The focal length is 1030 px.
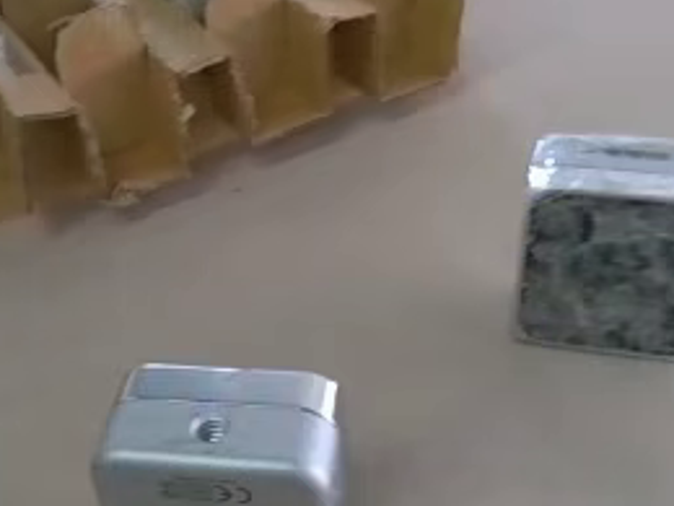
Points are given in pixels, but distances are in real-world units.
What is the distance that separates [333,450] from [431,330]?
7.7 cm

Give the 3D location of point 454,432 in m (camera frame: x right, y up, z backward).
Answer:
(0.025, -0.038, -0.219)

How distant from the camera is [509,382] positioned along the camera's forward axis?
230mm

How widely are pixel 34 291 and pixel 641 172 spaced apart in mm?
151

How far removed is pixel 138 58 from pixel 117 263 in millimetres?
58

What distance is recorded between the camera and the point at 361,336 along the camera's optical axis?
0.244m

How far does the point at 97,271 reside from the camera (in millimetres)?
272

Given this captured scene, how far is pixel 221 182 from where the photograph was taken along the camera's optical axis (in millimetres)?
303

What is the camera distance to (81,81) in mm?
281

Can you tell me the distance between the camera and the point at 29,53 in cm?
29.6

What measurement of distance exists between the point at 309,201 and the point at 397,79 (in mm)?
56

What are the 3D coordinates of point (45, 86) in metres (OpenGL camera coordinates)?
(-0.079, 0.045, -0.277)

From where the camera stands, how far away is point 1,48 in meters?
0.296

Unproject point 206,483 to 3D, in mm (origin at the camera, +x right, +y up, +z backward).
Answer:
(-22, -38, -167)

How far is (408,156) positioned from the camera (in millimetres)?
308

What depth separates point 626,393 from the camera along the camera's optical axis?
226mm

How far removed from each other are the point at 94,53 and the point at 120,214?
4.4cm
